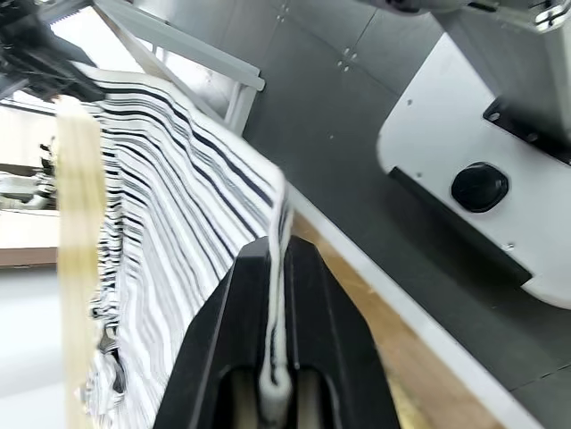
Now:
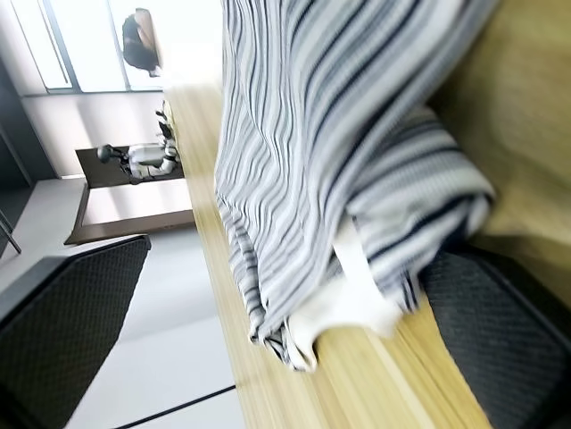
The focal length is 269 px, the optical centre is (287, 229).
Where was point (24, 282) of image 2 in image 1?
out of view
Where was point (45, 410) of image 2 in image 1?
out of view
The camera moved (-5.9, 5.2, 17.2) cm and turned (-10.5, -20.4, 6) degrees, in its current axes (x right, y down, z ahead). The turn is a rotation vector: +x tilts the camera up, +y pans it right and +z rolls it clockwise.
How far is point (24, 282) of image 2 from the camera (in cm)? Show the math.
In image 1: out of view, so can't triangulate
Estimated depth ≈ 5.9 cm
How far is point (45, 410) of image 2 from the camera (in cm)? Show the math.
In image 1: out of view, so can't triangulate
Estimated depth ≈ 5.5 cm
